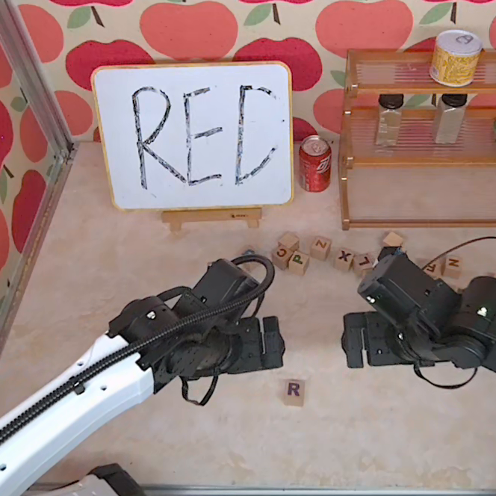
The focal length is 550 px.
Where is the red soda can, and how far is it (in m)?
(315, 155), 1.070 m
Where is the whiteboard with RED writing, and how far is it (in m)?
(182, 136), 0.992 m
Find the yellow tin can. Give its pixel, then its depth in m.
(453, 66), 0.883 m
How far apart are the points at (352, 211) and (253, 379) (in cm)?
38.8
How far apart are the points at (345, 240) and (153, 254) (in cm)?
37.0
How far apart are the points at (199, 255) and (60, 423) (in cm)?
59.8
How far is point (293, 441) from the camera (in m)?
0.833
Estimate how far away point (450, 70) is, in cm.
89.1
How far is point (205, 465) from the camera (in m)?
0.813
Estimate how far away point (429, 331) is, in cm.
57.2
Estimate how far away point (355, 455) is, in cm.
81.9
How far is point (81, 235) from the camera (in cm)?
108.6
